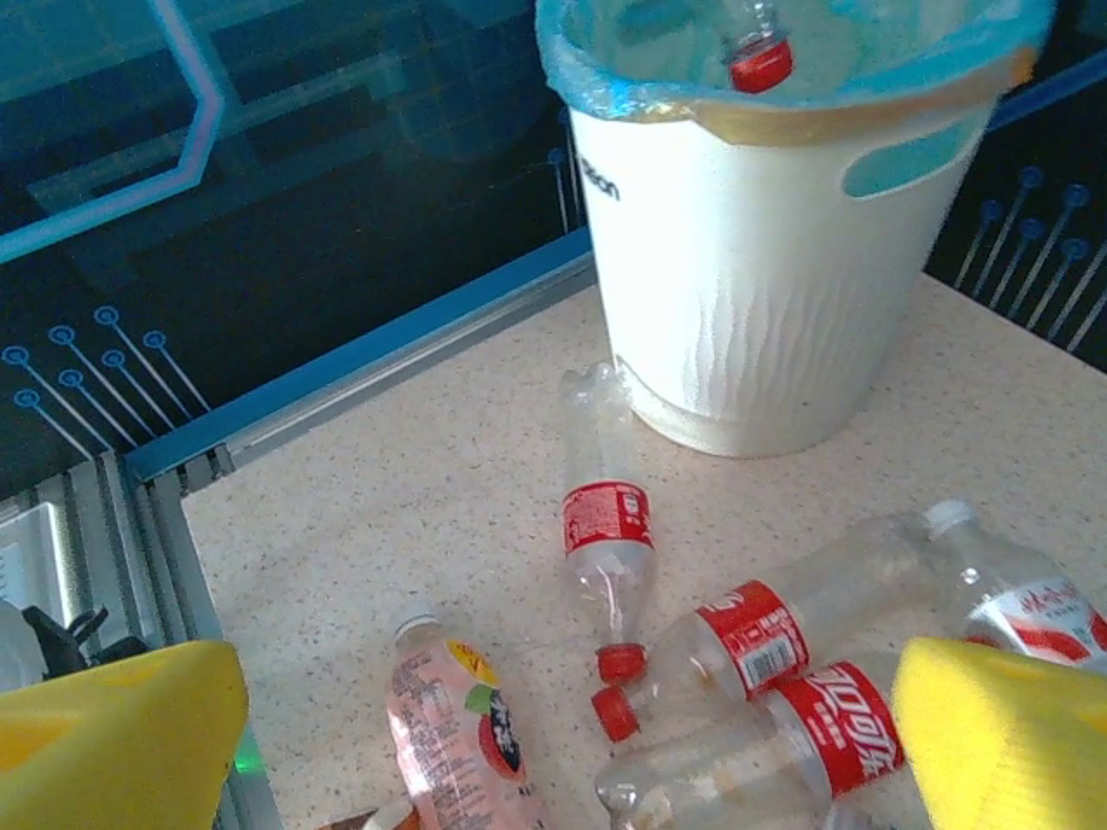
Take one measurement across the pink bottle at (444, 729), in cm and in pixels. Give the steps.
True size ≈ 6.5 cm
Opposite edges: (396, 747), (505, 708)
Size in the image = √((505 − 396)² + (747 − 708)²) = 116 px
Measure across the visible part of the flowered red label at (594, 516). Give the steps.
True size ≈ 6.0 cm
Opposite edges: (564, 519), (650, 512)
Size in the image = √((650 − 564)² + (519 − 512)²) = 86 px
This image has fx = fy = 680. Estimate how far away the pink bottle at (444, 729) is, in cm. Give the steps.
Distance from the camera = focal length × true size / size in the image = 680 × 6.5 / 116 = 38.1 cm
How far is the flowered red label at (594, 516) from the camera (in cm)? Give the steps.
Distance from the camera = focal length × true size / size in the image = 680 × 6.0 / 86 = 47.4 cm
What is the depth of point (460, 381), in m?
0.641
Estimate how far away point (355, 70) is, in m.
0.553
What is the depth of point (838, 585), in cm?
41.7
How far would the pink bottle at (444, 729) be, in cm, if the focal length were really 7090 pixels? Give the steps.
Distance from the camera = focal length × true size / size in the image = 7090 × 6.5 / 116 = 397.3 cm
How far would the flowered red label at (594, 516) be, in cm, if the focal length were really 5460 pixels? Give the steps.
Distance from the camera = focal length × true size / size in the image = 5460 × 6.0 / 86 = 380.9 cm
